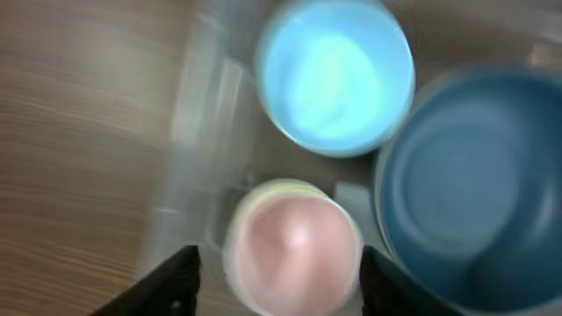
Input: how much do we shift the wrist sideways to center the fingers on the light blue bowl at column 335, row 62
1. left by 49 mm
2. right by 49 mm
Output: 2
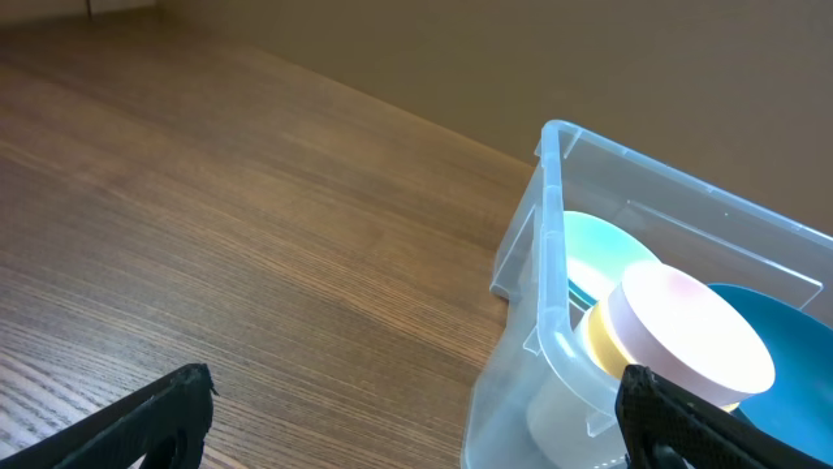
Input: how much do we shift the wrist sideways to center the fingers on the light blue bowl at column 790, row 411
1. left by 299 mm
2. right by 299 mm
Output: 2
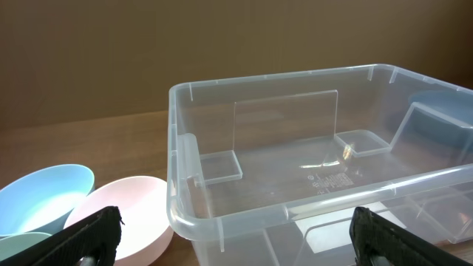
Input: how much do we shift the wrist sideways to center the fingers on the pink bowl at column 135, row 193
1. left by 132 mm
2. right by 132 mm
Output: 1
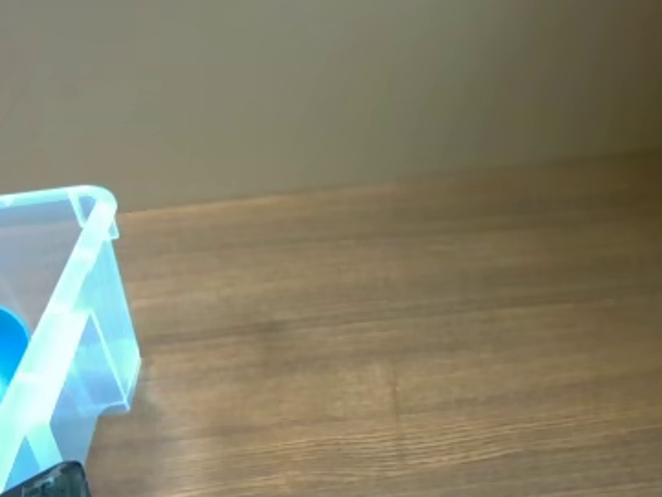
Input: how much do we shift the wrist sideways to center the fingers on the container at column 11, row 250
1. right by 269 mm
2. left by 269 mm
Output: 2
